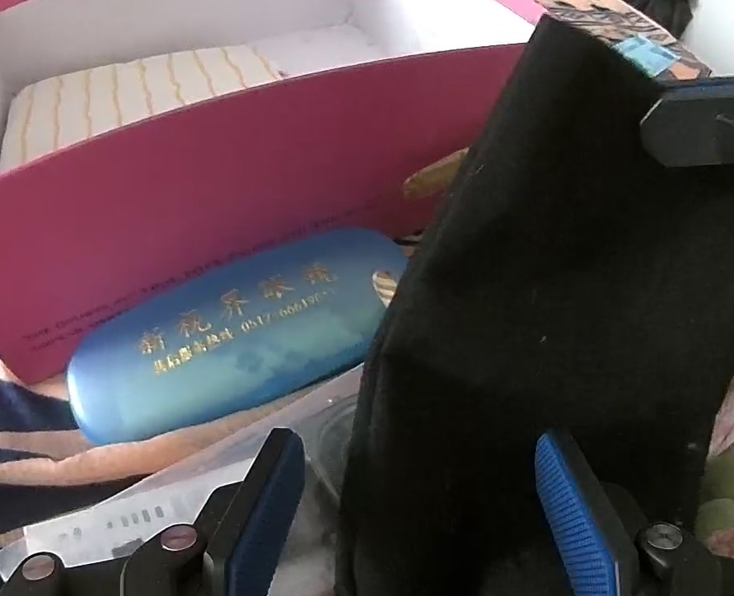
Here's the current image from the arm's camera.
Which one is farther, camera-wise: the spot at (539, 358) or the spot at (439, 36)?
Answer: The spot at (439, 36), it's more distant.
depth of the spot at (27, 22)
In centimeters, please. No need to be exact.
Answer: Depth: 24 centimetres.
Straight-line distance, the spot at (439, 36) to the spot at (27, 22) in centimeters? No need to be exact.
Answer: Looks like 28 centimetres.
